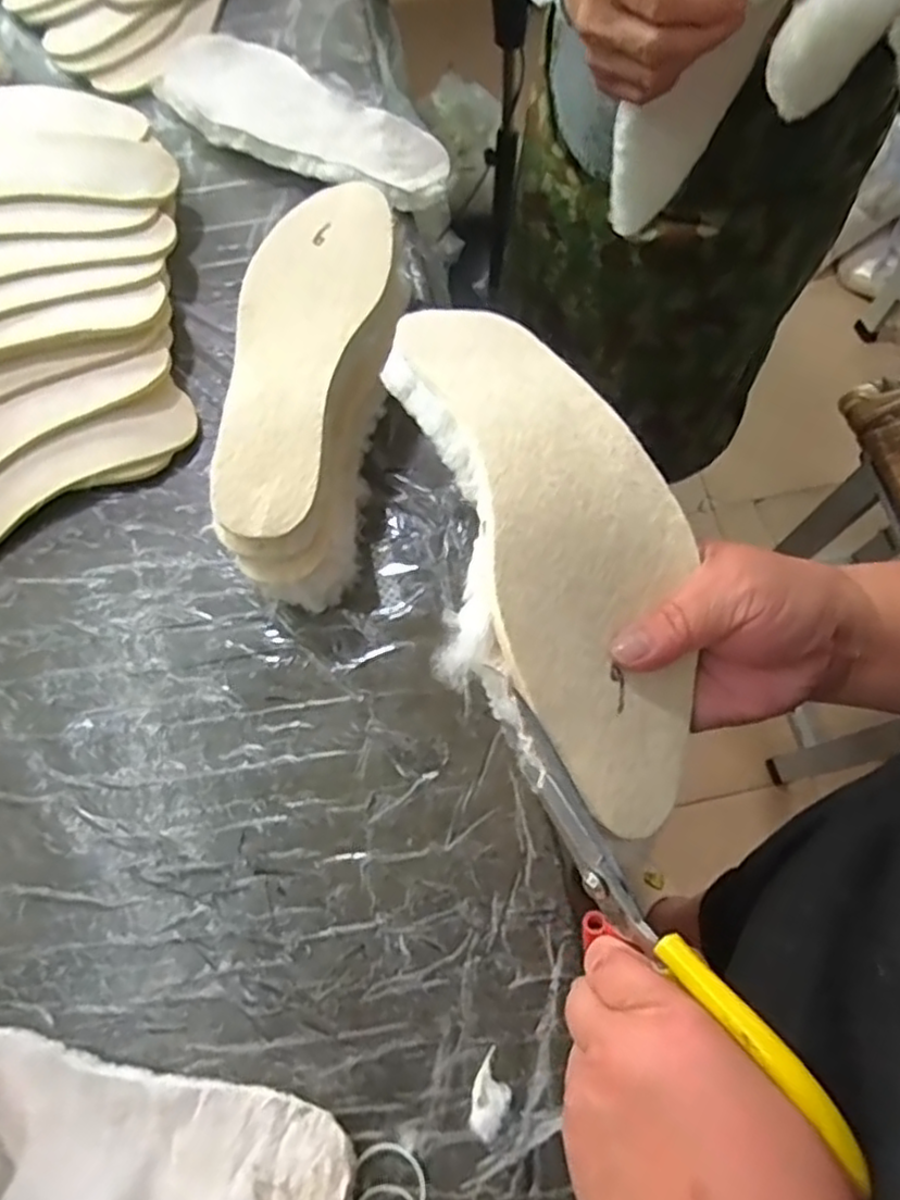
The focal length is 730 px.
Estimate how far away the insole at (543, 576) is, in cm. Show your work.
Endpoints: (429, 311), (650, 837)
Real size ≈ 23.5 cm
Apparent size = √((650 − 429)² + (837 − 311)²) = 571 px
Distance from the camera = focal length × real size / apparent size = 730 × 23.5 / 571 = 30.0 cm
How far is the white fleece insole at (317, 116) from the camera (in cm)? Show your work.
Endpoints: (163, 70), (450, 173)
Real size ≈ 25.5 cm
Apparent size = √((450 − 163)² + (173 − 70)²) = 305 px
Distance from the camera = focal length × real size / apparent size = 730 × 25.5 / 305 = 61.0 cm
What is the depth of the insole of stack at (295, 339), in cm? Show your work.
Endpoints: (368, 183), (221, 524)
Real size ≈ 23.9 cm
Apparent size = √((368 − 221)² + (524 − 183)²) = 371 px
Distance from the camera = focal length × real size / apparent size = 730 × 23.9 / 371 = 47.0 cm
